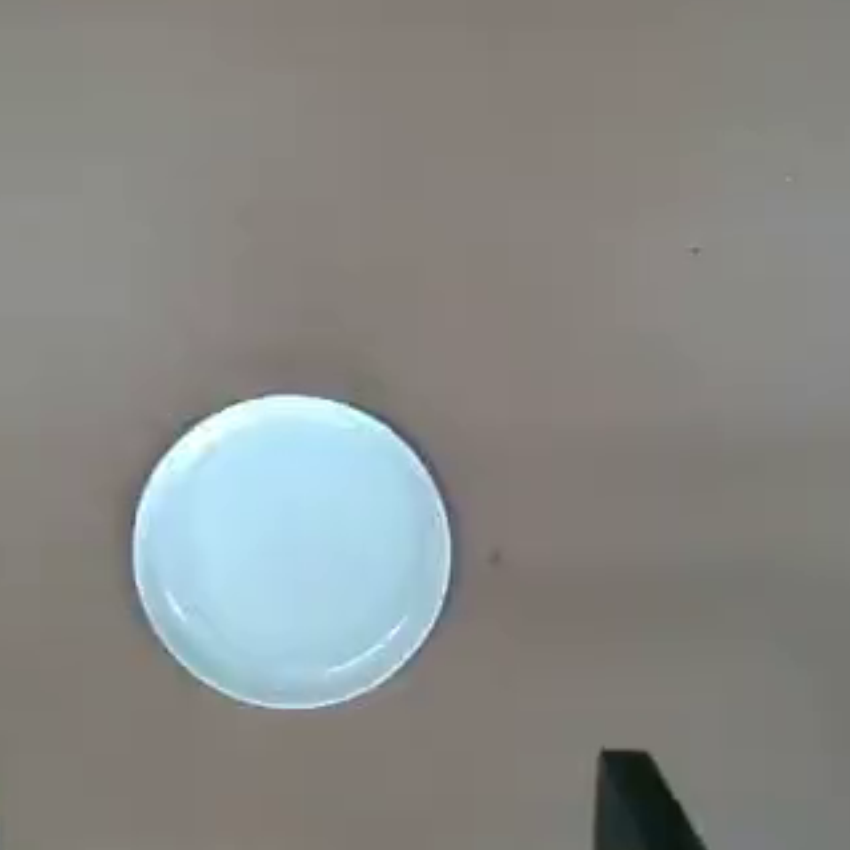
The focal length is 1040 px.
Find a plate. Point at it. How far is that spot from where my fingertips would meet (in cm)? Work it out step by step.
Where the fingertips would meet: pixel (299, 766), depth ≈ 15.6 cm
Plate: pixel (291, 523), depth ≈ 61.0 cm
Forward = object depth - fingertip depth = 61.0 - 15.6 = 45.4 cm
Right of the fingertips ≈ -2.8 cm
Down from the fingertips ≈ 0.4 cm
Total distance = √(forward² + right² + down²) = √(45.4² + (-2.8)² + 0.4²) = 45.5 cm
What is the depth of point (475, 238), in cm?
60.6
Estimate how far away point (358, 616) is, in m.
0.62
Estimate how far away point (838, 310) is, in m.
0.61
